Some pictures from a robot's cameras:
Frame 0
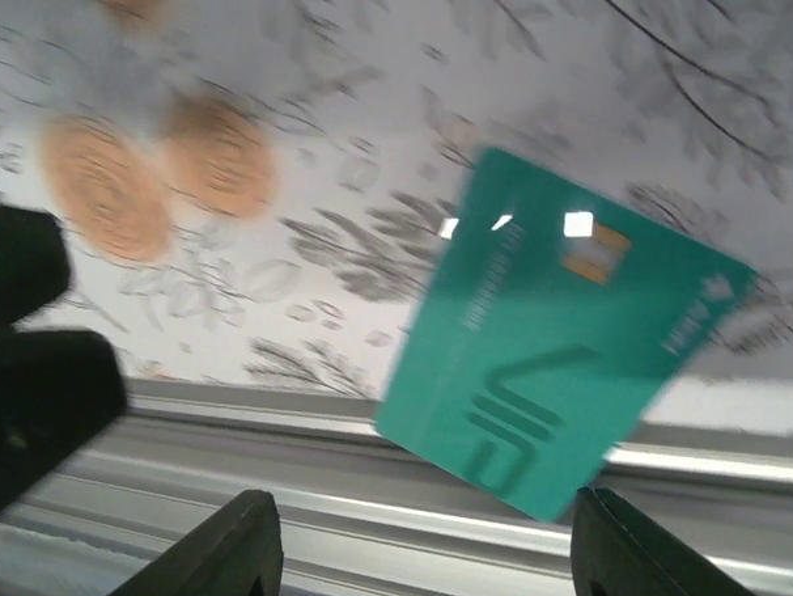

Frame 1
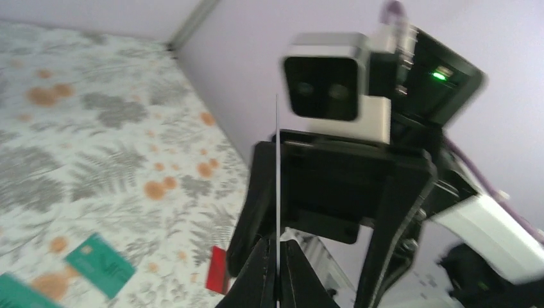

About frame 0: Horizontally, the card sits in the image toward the right.
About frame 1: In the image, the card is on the left.
